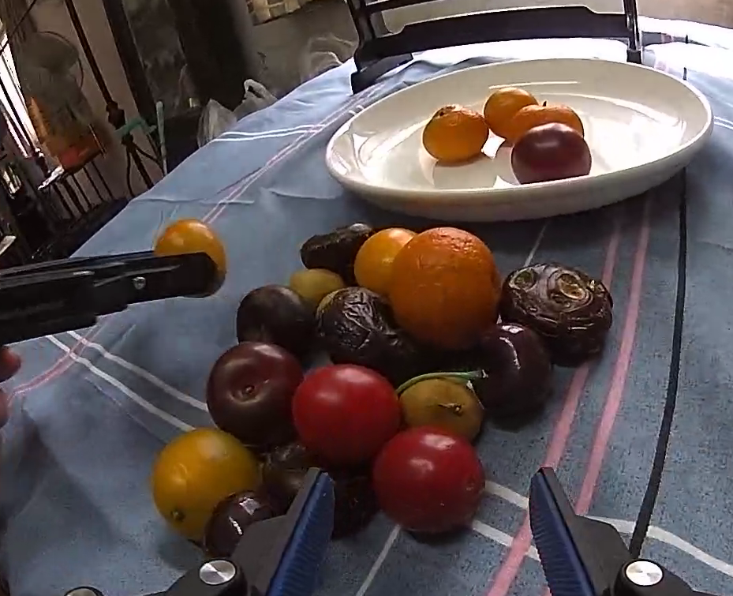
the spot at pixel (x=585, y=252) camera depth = 210 mm
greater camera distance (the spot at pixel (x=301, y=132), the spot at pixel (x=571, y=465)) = The spot at pixel (x=301, y=132)
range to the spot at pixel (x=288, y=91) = 1586 mm
